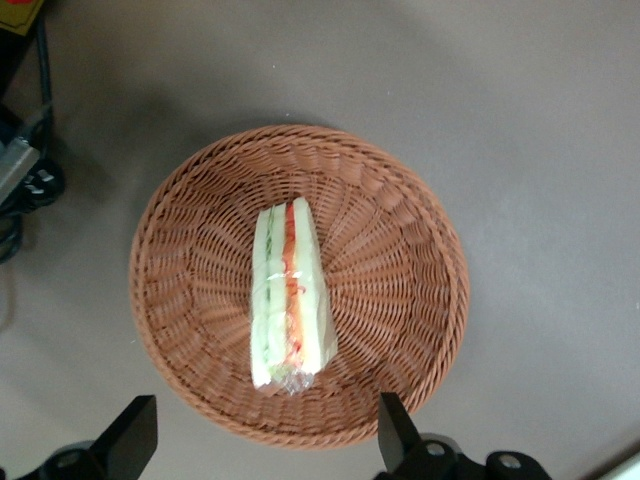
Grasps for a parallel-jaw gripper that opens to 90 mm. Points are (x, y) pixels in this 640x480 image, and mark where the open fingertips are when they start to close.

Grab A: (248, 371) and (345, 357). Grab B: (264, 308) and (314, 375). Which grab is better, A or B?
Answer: A

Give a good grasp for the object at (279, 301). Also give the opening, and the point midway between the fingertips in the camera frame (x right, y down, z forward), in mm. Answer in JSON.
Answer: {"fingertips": [[242, 326], [329, 313]], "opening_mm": 67, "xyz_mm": [-28, 55, 284]}

